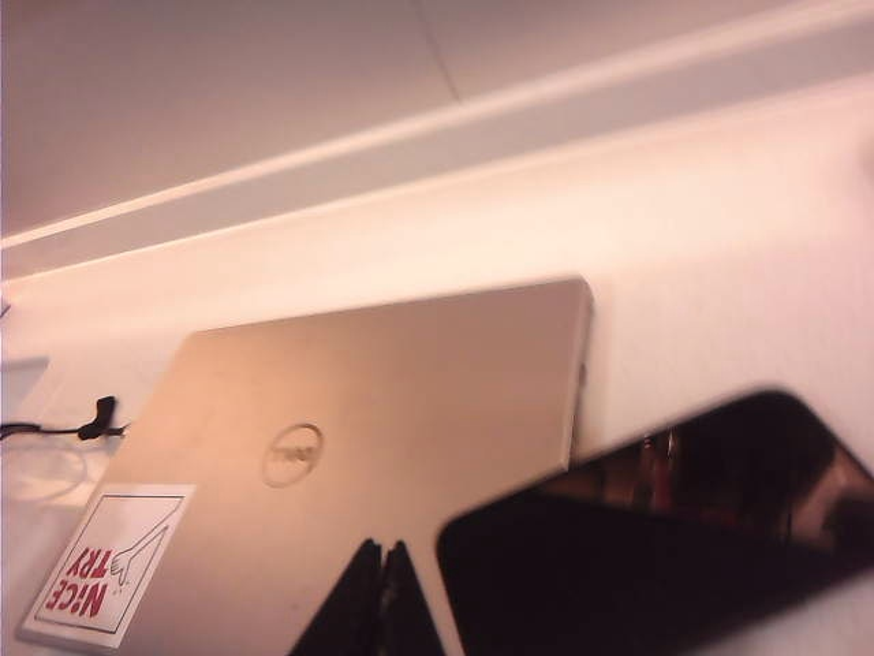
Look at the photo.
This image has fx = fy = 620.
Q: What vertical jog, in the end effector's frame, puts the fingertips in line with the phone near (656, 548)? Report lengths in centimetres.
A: down 12.2 centimeters
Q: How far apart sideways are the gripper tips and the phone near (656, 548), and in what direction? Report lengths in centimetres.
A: right 9.0 centimeters
